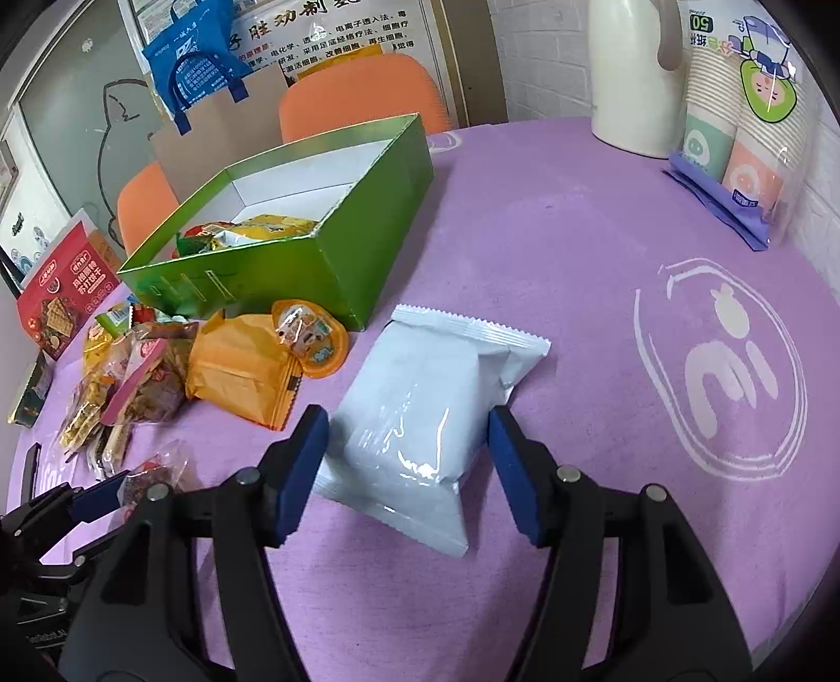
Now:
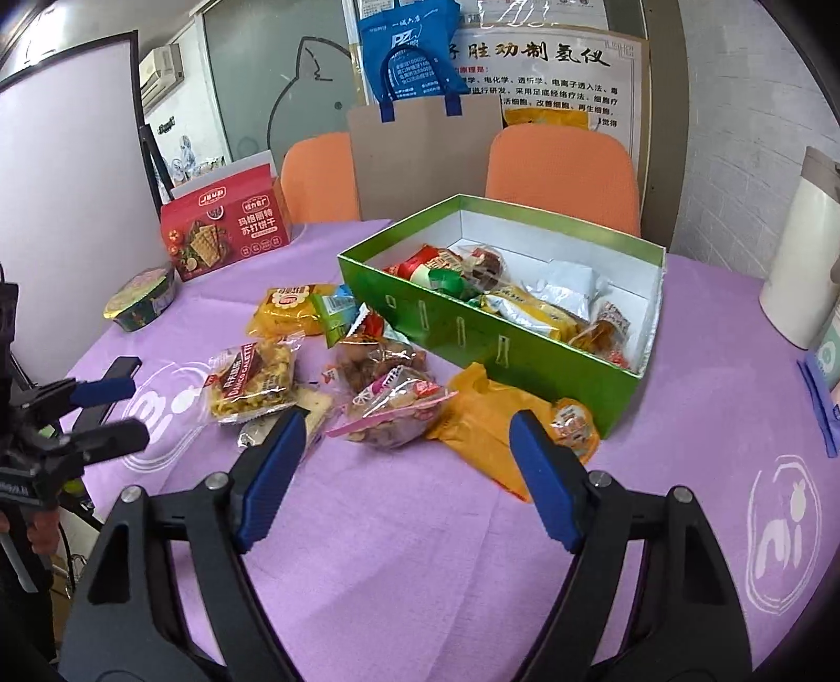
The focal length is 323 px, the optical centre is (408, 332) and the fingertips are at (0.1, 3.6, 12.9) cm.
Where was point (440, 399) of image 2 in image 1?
[164, 354]
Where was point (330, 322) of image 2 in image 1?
[119, 333]
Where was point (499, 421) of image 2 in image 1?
[225, 353]
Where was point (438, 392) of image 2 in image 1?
[159, 347]
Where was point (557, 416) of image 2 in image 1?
[280, 324]
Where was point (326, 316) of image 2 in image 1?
[114, 328]
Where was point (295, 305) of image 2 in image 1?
[101, 332]
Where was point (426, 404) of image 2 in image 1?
[155, 363]
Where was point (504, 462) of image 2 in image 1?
[242, 394]
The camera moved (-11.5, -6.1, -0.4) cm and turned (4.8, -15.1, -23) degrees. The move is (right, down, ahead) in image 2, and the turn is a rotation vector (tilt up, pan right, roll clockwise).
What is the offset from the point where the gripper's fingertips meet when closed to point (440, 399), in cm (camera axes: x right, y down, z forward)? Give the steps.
In image 1: (164, 354)
Lens distortion: too large to triangulate
Depth ≈ 18.6 cm
Right of the camera = (x - centre x) * depth / focal length = (440 - 408) * 18.6 / 323 = 1.8 cm
Down from the camera = (y - centre y) * depth / focal length = (399 - 332) * 18.6 / 323 = 3.9 cm
Offset = (right, down, depth) - fingertips = (1.8, 3.9, 18.6) - (0.1, 3.6, 12.9) = (1.7, 0.3, 5.7) cm
Would the fingertips close on that exact spot? no
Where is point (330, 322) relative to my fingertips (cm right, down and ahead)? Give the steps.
In image 1: (119, 333)
Lens distortion: too large to triangulate
Depth ≈ 26.6 cm
Right of the camera = (x - centre x) * depth / focal length = (330 - 408) * 26.6 / 323 = -6.4 cm
Down from the camera = (y - centre y) * depth / focal length = (322 - 332) * 26.6 / 323 = -0.8 cm
Offset = (right, down, depth) - fingertips = (-6.4, -0.8, 26.6) - (0.1, 3.6, 12.9) = (-6.5, -4.4, 13.7) cm
Would the fingertips close on that exact spot? no
